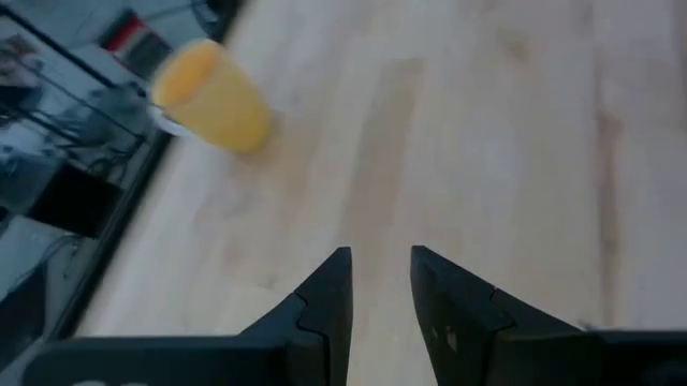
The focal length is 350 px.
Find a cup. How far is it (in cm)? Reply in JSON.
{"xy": [204, 92], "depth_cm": 31.6}
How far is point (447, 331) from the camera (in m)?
0.077
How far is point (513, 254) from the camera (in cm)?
23.0
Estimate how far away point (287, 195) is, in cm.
34.5
